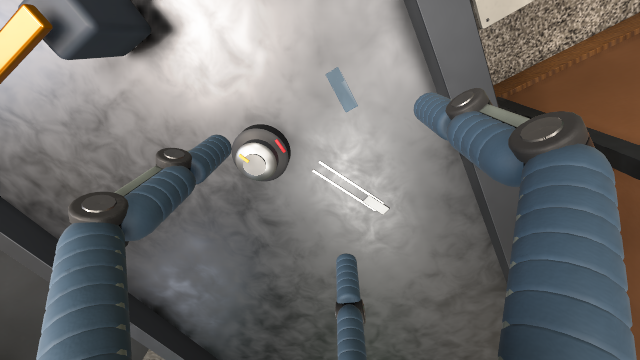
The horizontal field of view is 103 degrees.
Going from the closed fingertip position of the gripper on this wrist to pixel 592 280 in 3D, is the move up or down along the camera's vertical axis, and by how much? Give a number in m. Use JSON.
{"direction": "down", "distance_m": 0.016}

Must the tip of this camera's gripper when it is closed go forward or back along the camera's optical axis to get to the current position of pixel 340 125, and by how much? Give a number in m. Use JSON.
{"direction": "forward", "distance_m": 0.311}

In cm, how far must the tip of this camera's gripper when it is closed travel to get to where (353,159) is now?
35.1

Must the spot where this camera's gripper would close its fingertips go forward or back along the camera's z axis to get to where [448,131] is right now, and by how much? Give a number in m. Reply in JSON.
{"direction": "back", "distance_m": 0.067}

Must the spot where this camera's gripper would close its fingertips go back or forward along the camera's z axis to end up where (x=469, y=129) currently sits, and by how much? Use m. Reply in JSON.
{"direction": "back", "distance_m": 0.080}

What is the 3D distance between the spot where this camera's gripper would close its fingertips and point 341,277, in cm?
6.9

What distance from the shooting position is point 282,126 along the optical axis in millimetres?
486

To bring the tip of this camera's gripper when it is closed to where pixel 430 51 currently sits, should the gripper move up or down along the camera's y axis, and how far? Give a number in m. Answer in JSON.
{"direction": "up", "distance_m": 0.188}

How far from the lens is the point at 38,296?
70.60 inches

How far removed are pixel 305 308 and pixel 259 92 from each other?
611 mm

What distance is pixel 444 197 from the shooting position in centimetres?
54.0

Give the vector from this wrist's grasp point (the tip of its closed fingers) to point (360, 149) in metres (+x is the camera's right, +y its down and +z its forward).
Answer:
(0.073, -0.060, 0.332)

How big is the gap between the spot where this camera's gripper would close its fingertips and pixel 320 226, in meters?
0.443

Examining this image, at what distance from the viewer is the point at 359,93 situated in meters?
0.449

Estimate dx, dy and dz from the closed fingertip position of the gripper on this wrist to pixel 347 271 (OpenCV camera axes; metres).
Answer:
(0.013, 0.065, 0.013)

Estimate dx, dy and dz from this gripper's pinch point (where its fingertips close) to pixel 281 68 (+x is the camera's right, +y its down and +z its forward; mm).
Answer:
(-72, -191, 270)

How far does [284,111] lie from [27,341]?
2.496 meters

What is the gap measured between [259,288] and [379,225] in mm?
389

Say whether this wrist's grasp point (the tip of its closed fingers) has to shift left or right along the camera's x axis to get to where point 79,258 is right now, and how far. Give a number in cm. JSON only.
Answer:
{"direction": "left", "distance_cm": 6.9}

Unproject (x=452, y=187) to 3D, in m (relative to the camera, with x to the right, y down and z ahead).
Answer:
(0.275, 0.016, 0.527)
